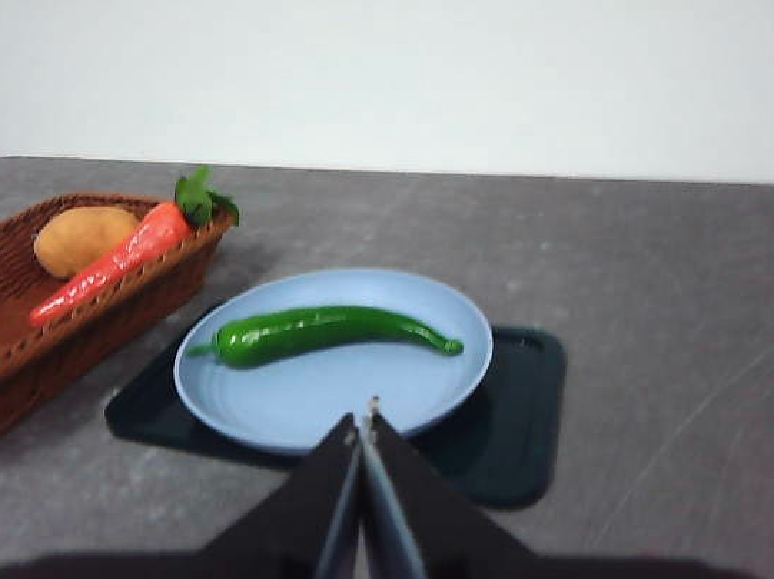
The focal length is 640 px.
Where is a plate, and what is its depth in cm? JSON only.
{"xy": [279, 406], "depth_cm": 39.5}
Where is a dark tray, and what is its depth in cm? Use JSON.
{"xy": [491, 449], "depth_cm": 35.4}
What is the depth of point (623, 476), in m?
0.34
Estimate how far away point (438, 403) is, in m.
0.38
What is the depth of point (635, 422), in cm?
36.9
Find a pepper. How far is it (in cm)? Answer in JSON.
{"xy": [259, 339], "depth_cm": 42.1}
